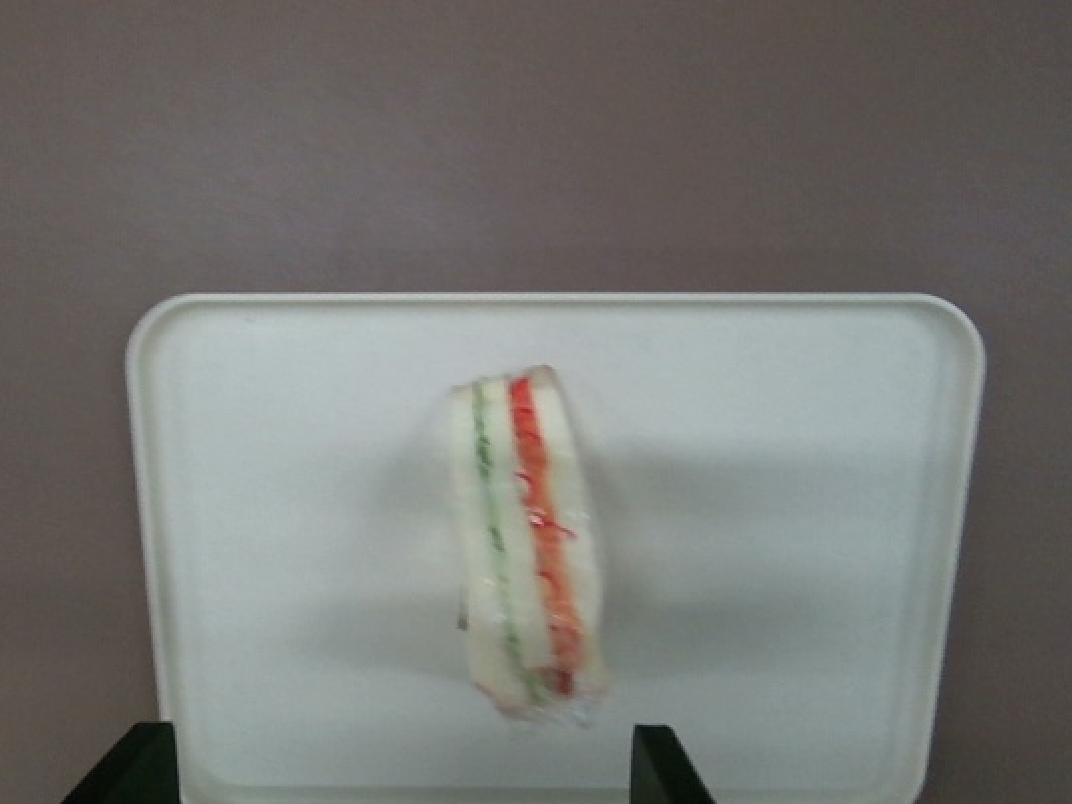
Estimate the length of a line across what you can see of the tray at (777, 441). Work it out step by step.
Real span ≈ 38.4 cm
Opposite edges: (145, 562), (953, 562)
Apparent span = 953 - 145 = 808 px
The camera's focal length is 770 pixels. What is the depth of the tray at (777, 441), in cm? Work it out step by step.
Depth = focal length × real span / apparent span = 770 × 38.4 / 808 = 36.6 cm
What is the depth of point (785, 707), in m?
0.382
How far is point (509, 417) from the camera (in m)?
0.337
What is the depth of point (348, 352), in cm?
34.9
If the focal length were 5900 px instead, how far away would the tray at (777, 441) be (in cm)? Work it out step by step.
Depth = focal length × real span / apparent span = 5900 × 38.4 / 808 = 280.4 cm
